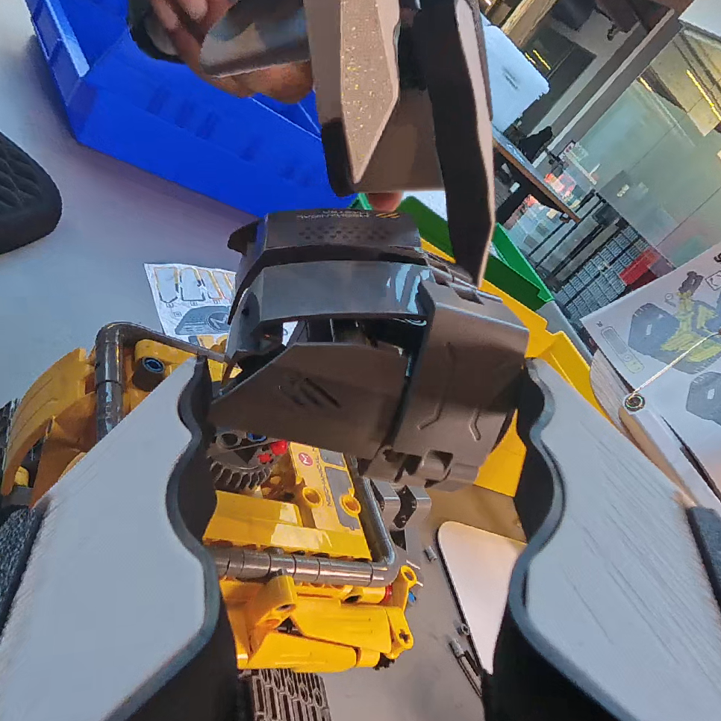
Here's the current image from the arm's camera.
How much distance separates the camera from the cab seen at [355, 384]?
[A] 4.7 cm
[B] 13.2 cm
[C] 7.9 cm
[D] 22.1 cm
B
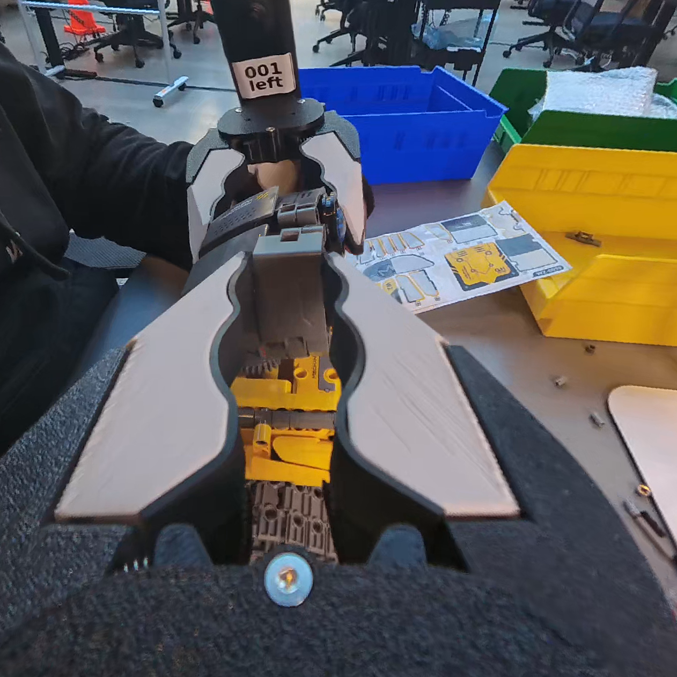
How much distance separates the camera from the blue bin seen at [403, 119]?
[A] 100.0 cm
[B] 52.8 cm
B
